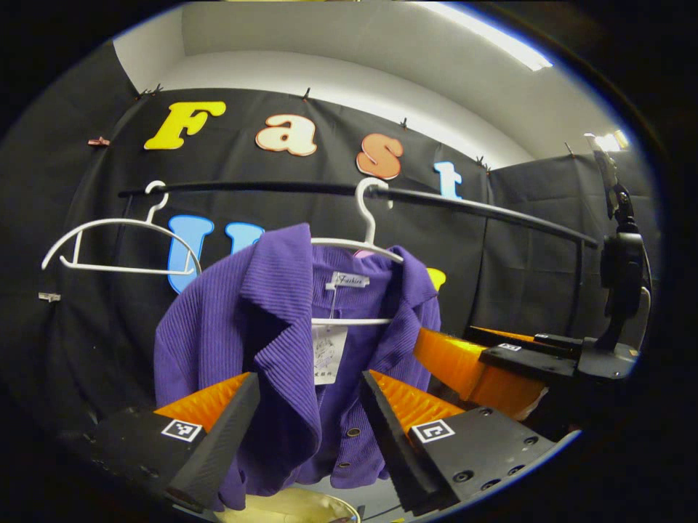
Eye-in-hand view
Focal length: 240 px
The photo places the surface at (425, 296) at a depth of 29 centimeters.
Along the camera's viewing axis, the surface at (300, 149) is 77 centimeters out.
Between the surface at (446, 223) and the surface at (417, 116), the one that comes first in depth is the surface at (446, 223).
